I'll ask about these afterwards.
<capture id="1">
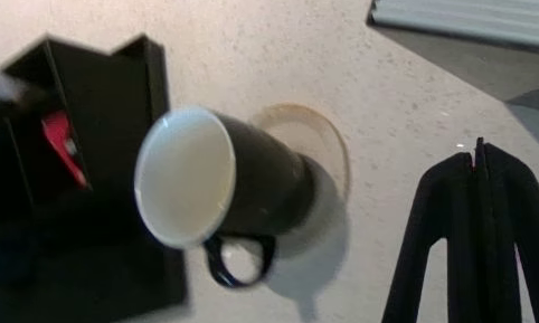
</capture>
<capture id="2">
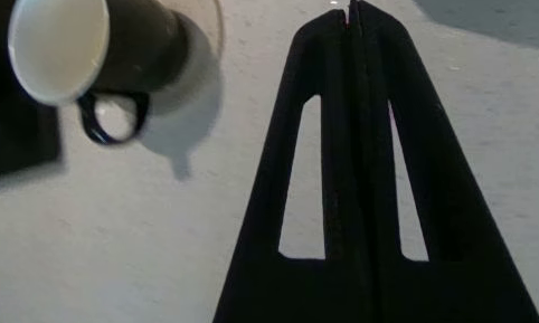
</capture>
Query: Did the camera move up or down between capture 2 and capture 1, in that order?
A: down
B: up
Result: B
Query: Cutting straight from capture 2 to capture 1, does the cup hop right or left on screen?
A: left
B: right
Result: B
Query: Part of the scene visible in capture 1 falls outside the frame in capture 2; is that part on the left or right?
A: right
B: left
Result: B
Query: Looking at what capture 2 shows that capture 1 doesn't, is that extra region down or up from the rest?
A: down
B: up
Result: A
